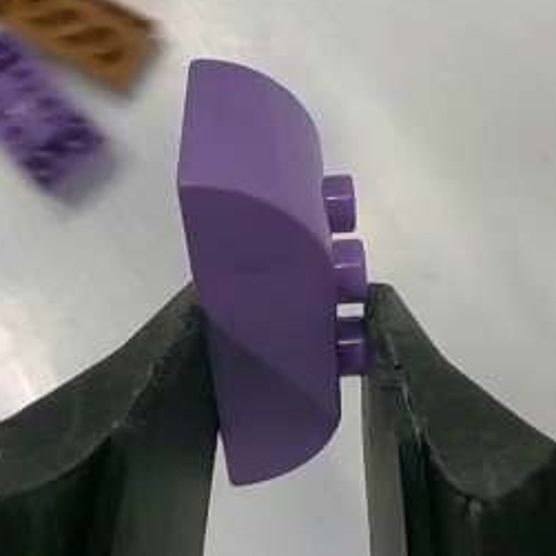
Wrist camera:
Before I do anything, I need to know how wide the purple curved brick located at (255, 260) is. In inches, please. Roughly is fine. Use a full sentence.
The purple curved brick located at (255, 260) measures 1 inch across.

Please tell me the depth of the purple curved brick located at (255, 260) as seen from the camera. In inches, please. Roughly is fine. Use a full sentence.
The estimated depth of the purple curved brick located at (255, 260) from the camera is 5 inches.

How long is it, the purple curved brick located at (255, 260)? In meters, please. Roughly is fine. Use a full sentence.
Physically, the purple curved brick located at (255, 260) is about 0.06 meters in length.

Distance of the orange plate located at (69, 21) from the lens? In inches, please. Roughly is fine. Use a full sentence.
The camera is separated from the orange plate located at (69, 21) by 14 inches.

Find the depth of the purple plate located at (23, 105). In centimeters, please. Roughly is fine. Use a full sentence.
The distance from the camera to the purple plate located at (23, 105) is 32 centimeters.

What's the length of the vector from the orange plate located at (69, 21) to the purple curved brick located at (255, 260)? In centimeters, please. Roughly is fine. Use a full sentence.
The straight-line distance between the orange plate located at (69, 21) and the purple curved brick located at (255, 260) is 26 centimeters.

